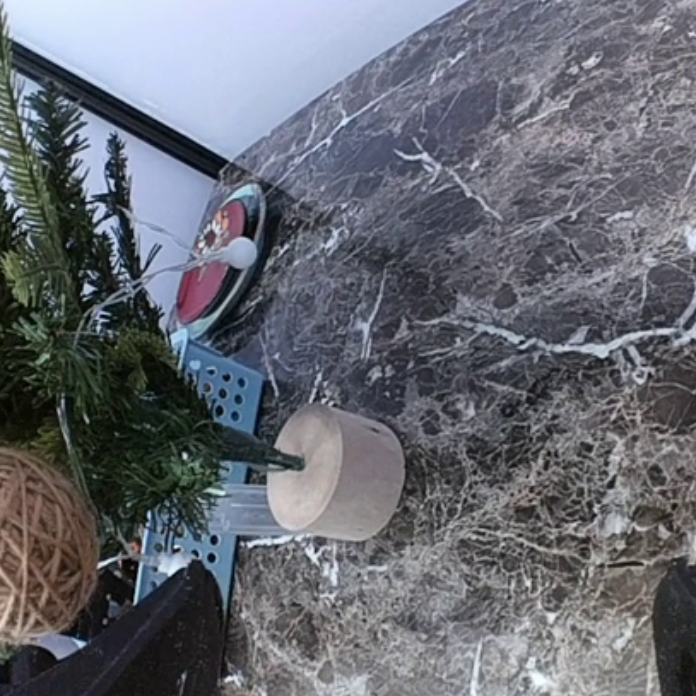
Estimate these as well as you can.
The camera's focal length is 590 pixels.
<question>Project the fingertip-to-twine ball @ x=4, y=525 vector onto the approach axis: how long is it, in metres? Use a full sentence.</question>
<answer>In the gripper's forward direction, the gap from the tips to the twine ball @ x=4, y=525 measures 0.012 m.</answer>
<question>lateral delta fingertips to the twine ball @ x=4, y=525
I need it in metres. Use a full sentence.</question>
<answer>Seen from the wrist camera, the twine ball @ x=4, y=525 is offset from the fingertips by 0.104 m left.</answer>
